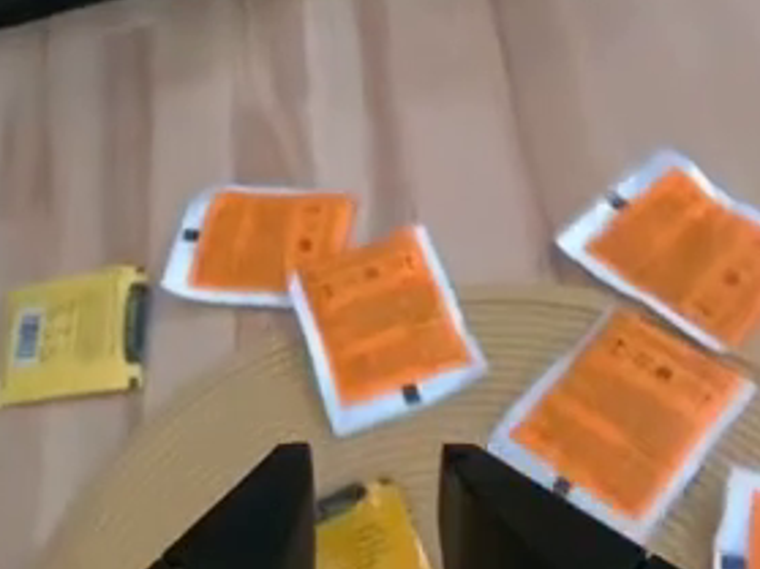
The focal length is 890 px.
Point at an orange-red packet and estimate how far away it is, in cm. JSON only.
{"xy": [614, 428], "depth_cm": 32.8}
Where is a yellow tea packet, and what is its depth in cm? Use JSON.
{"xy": [74, 317], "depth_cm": 42.2}
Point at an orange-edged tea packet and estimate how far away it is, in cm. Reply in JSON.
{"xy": [679, 246], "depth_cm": 36.0}
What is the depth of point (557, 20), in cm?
43.6
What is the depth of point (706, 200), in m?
0.368
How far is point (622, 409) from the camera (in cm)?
33.0
